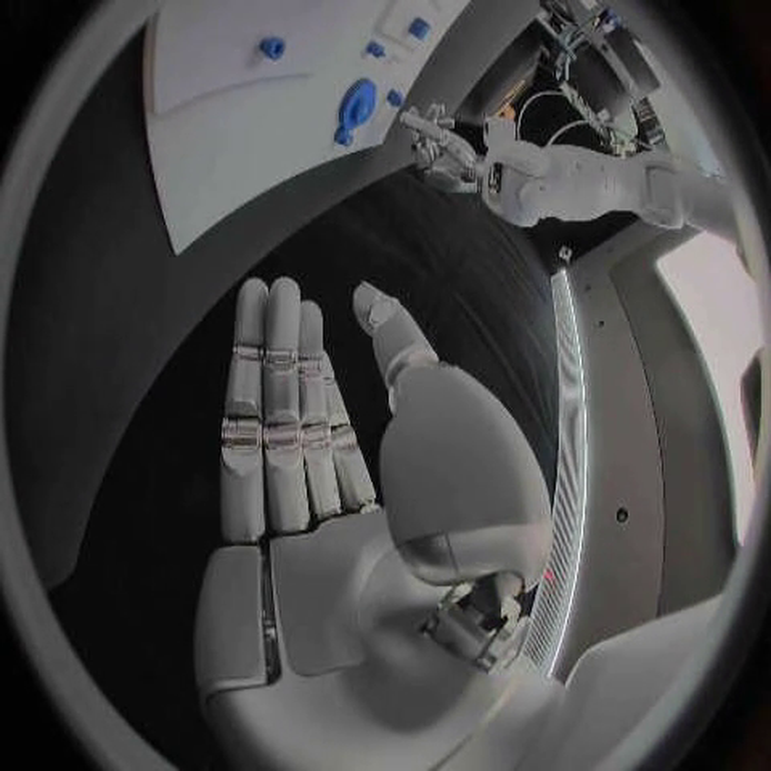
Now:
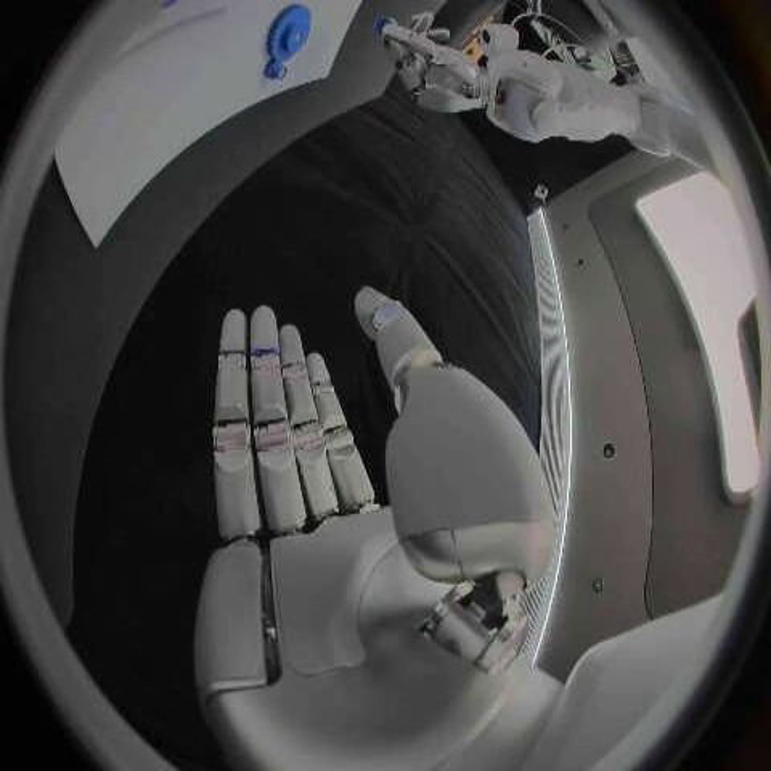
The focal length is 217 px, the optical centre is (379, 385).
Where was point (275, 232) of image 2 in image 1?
[318, 272]
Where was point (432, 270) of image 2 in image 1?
[459, 327]
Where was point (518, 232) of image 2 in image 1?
[541, 292]
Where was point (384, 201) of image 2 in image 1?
[418, 257]
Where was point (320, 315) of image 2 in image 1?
[353, 357]
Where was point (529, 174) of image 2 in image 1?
[554, 237]
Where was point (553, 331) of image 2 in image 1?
[572, 393]
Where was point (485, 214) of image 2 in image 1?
[511, 274]
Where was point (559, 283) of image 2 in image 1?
[580, 343]
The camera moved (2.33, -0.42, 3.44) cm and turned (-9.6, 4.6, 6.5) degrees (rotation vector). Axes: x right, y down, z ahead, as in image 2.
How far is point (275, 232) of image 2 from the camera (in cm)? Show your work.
Same point in image 1: (318, 272)
Lens distortion: too large to triangulate
Depth by eye ≈ 53.5 cm
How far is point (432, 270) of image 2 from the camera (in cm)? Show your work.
Same point in image 1: (459, 327)
Lens distortion: too large to triangulate
Depth by eye ≈ 82.5 cm
